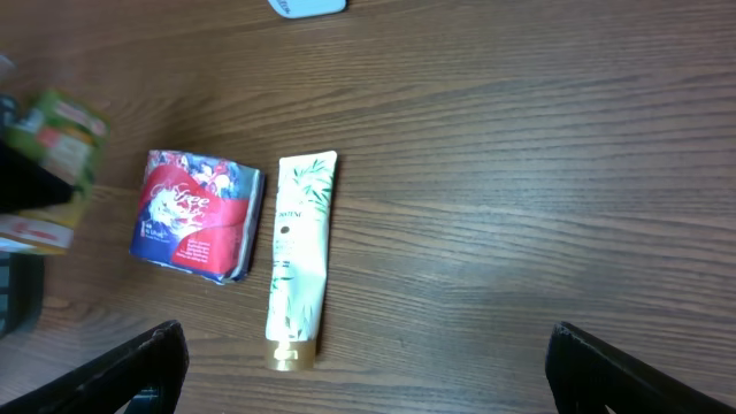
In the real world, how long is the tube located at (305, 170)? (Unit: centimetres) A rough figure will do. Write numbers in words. Twenty-one centimetres.
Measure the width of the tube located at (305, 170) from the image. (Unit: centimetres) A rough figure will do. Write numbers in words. Five centimetres.
